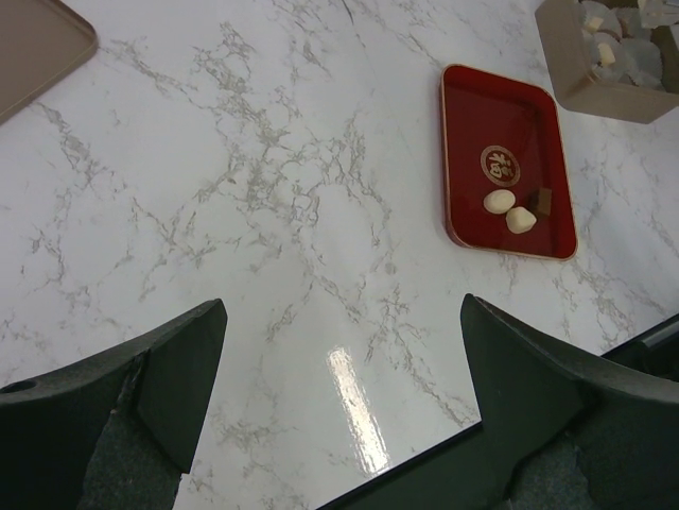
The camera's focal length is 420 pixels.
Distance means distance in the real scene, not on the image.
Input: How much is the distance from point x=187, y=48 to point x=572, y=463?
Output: about 47.8 centimeters
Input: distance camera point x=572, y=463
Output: about 7.6 centimeters
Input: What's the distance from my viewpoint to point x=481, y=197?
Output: about 47.6 centimeters
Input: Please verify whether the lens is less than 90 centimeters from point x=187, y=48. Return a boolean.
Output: true
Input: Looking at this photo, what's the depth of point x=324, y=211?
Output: about 41.5 centimeters
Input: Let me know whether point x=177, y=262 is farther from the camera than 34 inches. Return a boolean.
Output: false
